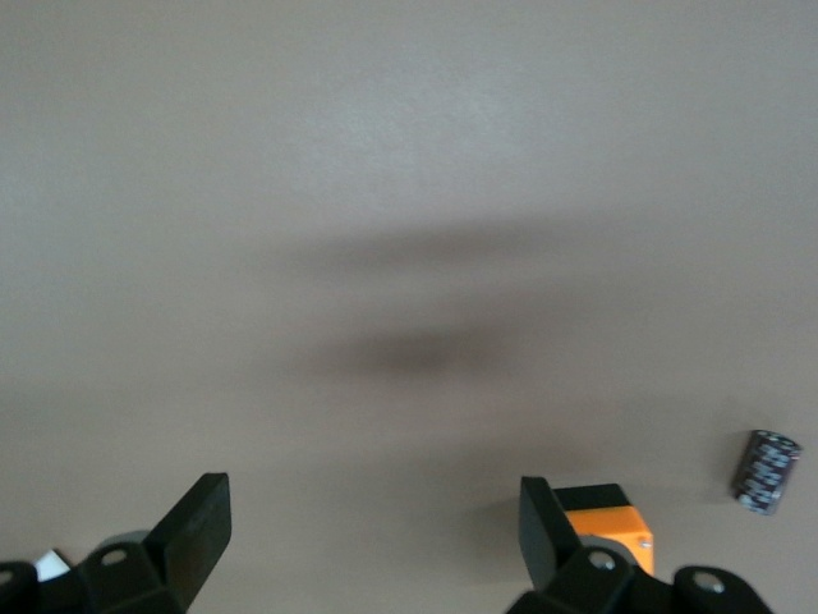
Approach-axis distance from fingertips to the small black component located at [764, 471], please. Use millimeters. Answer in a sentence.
The gripper's remaining advance to be level with the small black component located at [764, 471] is 217mm.
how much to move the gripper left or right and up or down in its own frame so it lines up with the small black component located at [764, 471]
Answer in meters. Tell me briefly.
The gripper should go 0.30m right and 0.10m down.
